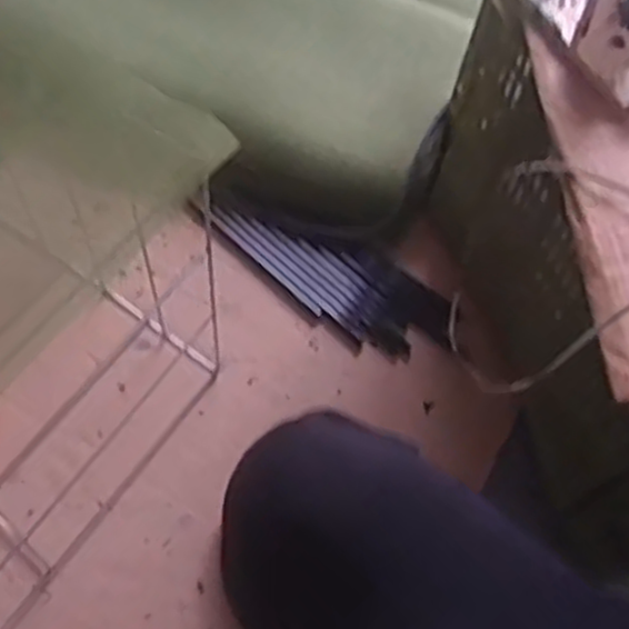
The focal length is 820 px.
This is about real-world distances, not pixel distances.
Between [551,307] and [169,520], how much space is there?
46.9 centimetres

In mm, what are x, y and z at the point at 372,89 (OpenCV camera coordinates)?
(73, -303, 1114)

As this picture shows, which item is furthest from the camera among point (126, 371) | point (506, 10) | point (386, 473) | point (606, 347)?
point (126, 371)

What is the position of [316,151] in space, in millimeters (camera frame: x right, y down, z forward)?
(-3, -215, 1084)

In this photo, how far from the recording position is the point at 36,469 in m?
0.900

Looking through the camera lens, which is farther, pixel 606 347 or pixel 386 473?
pixel 606 347

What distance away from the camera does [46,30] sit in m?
1.084

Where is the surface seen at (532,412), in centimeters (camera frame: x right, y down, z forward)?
(21.5, 9.9, 87.0)

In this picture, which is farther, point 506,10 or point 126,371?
point 126,371

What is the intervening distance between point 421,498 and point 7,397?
2.017 feet

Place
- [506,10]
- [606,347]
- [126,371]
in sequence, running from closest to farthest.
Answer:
[606,347]
[506,10]
[126,371]

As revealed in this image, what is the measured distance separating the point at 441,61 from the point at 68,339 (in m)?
0.620

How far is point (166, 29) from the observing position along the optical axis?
1140mm

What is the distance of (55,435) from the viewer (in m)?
0.923

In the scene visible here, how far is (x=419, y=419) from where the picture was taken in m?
0.982

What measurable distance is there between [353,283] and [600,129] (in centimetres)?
36.4

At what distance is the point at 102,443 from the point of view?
0.921m

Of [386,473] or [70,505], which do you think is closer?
[386,473]

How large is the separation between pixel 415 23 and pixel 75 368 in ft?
2.201

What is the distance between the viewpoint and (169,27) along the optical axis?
1142mm

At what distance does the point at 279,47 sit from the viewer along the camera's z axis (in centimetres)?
115.0

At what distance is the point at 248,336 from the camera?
3.259ft

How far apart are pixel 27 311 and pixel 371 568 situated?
667 millimetres
